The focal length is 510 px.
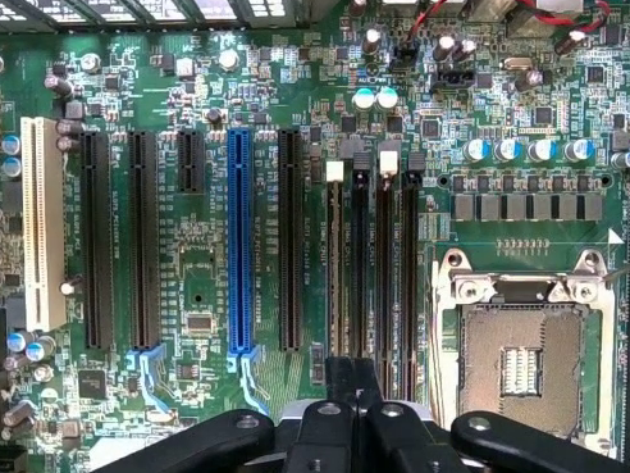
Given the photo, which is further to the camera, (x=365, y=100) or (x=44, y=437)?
(x=44, y=437)

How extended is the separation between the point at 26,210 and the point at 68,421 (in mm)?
93

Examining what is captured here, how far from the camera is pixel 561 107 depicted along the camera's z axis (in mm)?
205

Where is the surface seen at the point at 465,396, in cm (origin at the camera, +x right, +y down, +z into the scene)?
(6.3, 6.7, 21.1)

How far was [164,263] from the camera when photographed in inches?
8.39

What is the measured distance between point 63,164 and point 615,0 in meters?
0.24

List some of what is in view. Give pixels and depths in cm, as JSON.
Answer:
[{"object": "processor socket", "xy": [520, 356], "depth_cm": 21.0}]

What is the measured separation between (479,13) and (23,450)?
0.864 ft

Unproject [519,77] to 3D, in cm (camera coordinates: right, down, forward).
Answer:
(8.3, -6.4, 20.3)

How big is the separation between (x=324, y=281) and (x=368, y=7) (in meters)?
0.11

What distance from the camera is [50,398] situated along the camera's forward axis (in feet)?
0.71

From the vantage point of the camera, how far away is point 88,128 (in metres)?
0.21

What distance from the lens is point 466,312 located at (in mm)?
207

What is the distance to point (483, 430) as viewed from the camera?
10.3cm

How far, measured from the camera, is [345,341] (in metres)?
0.21

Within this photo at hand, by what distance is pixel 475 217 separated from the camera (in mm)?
206
